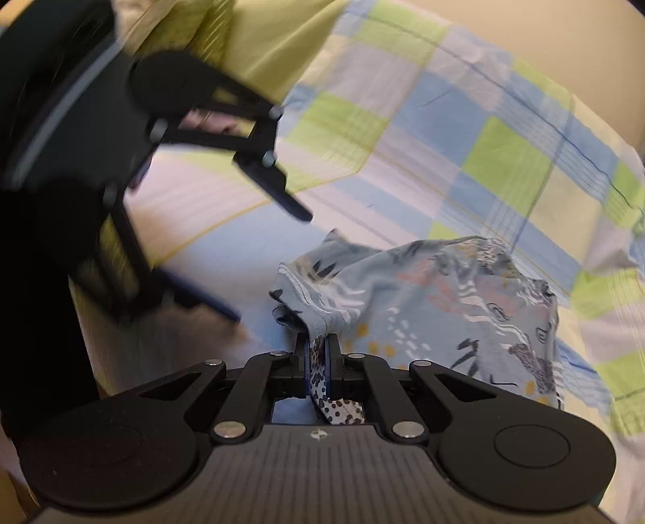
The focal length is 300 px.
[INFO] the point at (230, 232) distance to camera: 23.9 cm.
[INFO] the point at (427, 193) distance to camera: 54.9 cm.
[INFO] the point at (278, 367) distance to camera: 10.1 cm.
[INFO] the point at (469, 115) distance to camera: 49.1 cm.
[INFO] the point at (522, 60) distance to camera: 43.7 cm.
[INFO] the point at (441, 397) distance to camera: 6.8 cm.
